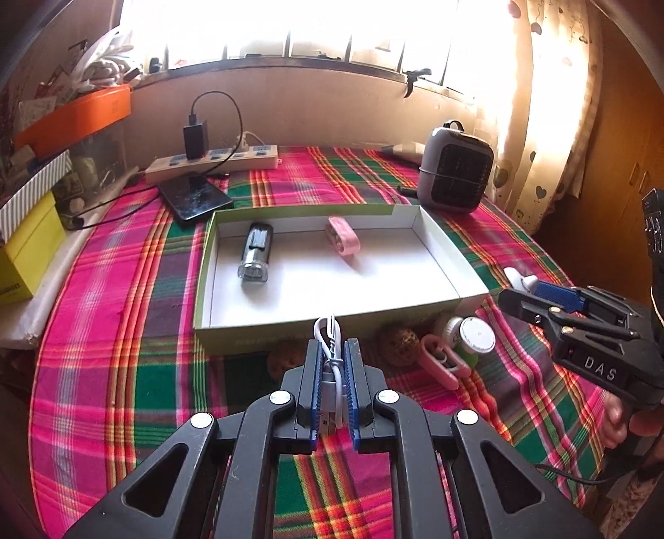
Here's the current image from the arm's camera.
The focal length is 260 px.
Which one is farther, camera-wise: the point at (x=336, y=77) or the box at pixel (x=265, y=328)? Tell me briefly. Probably the point at (x=336, y=77).
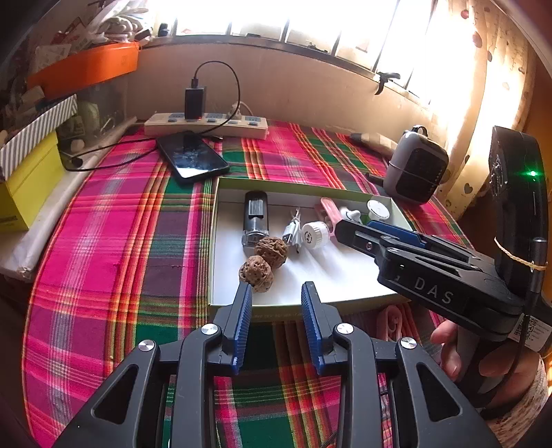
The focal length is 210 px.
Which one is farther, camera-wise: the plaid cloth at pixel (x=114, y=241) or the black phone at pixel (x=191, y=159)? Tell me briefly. Probably the black phone.
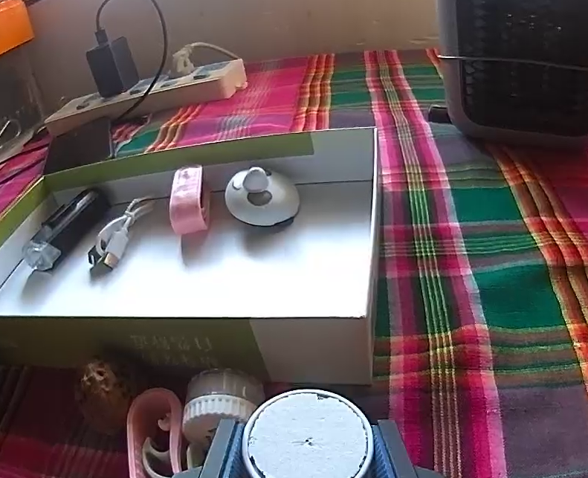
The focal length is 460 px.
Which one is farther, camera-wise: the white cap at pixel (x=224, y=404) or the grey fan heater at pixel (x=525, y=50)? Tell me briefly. Probably the grey fan heater.
